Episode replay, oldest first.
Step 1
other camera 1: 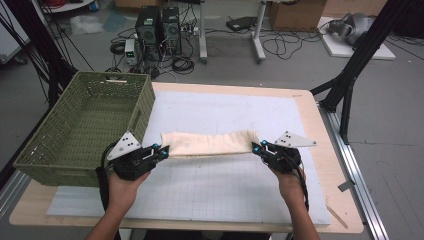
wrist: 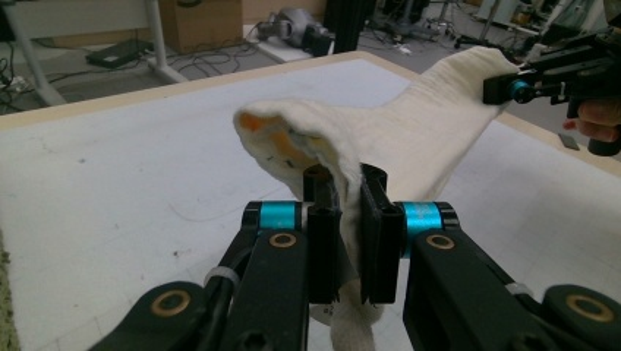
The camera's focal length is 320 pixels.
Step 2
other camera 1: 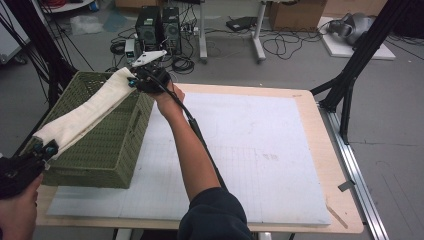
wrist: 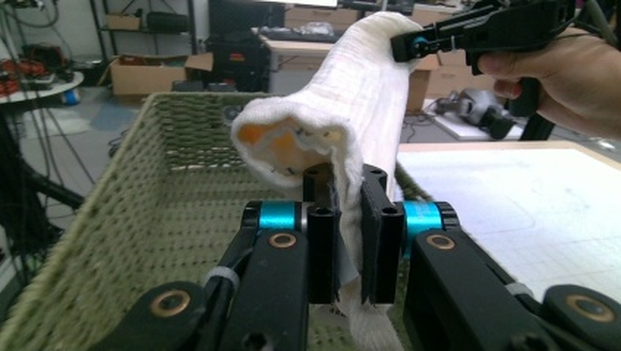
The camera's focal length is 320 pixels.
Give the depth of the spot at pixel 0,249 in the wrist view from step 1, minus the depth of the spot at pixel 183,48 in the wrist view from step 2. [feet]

-8.8 feet

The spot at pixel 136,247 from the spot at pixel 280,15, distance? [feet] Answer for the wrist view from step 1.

Approx. 8.5 feet

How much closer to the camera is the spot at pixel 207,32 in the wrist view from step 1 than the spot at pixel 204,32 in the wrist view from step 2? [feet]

1.8 feet

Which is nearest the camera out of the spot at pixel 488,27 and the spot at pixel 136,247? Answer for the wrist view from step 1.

The spot at pixel 136,247

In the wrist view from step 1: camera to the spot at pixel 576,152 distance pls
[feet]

Approx. 1.5 feet

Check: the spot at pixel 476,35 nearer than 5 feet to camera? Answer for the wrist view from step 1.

No

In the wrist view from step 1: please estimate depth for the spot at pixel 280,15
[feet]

Approx. 8.1 feet

